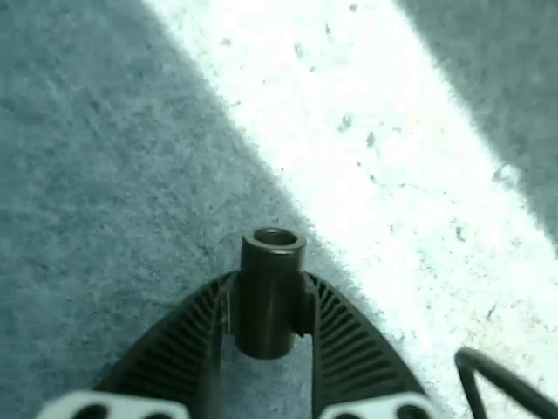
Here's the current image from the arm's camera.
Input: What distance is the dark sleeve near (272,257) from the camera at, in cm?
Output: About 11.0 centimetres
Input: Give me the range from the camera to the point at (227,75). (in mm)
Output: About 160 millimetres
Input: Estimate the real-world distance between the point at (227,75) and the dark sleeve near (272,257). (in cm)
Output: About 8.7 centimetres
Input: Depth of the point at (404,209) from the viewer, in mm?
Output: About 176 millimetres
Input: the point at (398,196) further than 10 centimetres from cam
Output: Yes
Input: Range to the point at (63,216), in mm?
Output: About 163 millimetres
